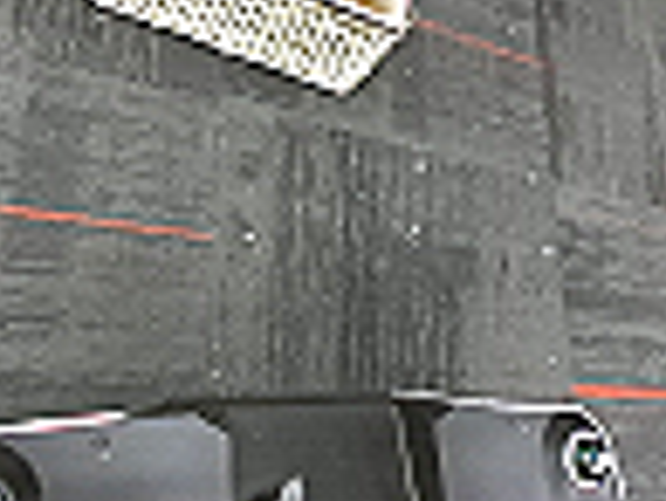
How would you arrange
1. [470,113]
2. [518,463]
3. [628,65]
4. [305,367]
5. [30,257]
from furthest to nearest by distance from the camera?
[628,65] → [470,113] → [305,367] → [30,257] → [518,463]

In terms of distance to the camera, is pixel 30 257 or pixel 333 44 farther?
pixel 333 44

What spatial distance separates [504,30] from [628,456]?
2.665ft

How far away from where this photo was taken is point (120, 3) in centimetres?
80.1

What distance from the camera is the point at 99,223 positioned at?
0.748m

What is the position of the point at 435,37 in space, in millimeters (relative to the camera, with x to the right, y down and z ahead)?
(184, -377, 1080)

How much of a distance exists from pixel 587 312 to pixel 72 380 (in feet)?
2.724

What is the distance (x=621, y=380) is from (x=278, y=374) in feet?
2.127

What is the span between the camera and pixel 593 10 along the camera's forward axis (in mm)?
1319

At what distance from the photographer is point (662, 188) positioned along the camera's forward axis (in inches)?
49.76

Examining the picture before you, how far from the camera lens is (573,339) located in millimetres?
1042

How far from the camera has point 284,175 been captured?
2.875 feet

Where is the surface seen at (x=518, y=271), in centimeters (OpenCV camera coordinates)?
(31.5, 3.5, 102.6)

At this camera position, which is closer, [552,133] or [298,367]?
[298,367]

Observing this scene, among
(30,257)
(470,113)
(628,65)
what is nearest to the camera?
(30,257)

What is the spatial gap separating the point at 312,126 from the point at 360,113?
9.3cm

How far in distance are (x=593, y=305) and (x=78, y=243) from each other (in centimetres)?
84.7

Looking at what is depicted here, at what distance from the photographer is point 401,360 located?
0.886m

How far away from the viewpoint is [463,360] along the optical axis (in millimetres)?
932

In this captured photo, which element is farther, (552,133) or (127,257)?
(552,133)

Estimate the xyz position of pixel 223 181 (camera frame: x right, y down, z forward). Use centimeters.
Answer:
(-14.4, -9.1, 83.1)

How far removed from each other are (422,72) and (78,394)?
72.3 cm

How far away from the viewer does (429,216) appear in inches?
38.35
